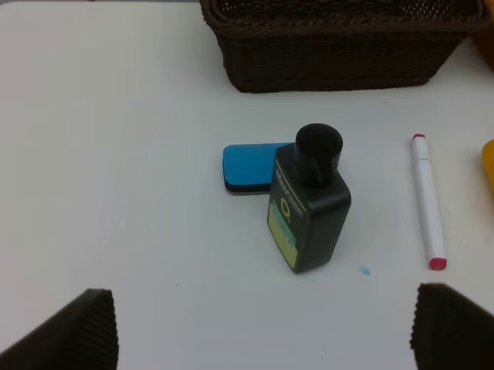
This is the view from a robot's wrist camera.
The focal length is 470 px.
<question>How far up or down in the gripper frame must the TCP shift to be aligned with the dark basket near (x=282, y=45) in cm? Format: JSON Use signs: + is up.</question>
<answer>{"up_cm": 2.4}</answer>
<question>In gripper-forward terms, how far away is the marker near (x=422, y=167) from the tips in cm? Format: JSON</question>
<answer>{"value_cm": 33.0}</answer>
<question>State the lateral offset of the dark basket with respect to the gripper tips. Use cm. Format: JSON Positive means right.</question>
<answer>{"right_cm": 2.9}</answer>
<question>What is the lateral distance, with direction, from the gripper tips to the marker near (x=422, y=167) in cm? Format: JSON Positive means right.</question>
<answer>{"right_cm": 16.7}</answer>
<question>Looking at the image, is the dark green pump bottle situated on the gripper's left or right? Format: JSON</question>
<answer>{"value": "right"}</answer>
<question>Still short of the dark basket after the jaws advance 19 cm straight ahead? Format: JSON</question>
<answer>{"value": true}</answer>
<question>How far does the hand have to reach forward to get level with the dark green pump bottle in cm? Format: JSON</question>
<answer>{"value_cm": 19.4}</answer>
